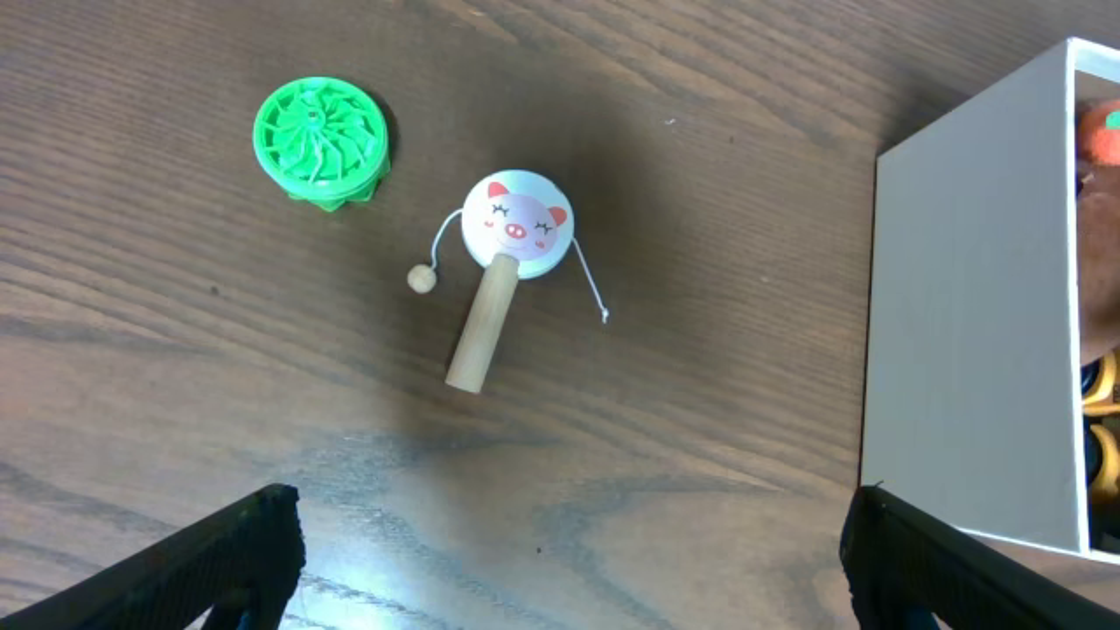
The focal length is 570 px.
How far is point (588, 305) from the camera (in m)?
0.261
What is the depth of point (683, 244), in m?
0.276
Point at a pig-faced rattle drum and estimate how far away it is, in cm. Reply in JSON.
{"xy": [518, 221], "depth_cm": 25.1}
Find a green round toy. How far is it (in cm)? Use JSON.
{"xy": [321, 132], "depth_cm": 22.5}
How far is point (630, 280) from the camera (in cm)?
26.7
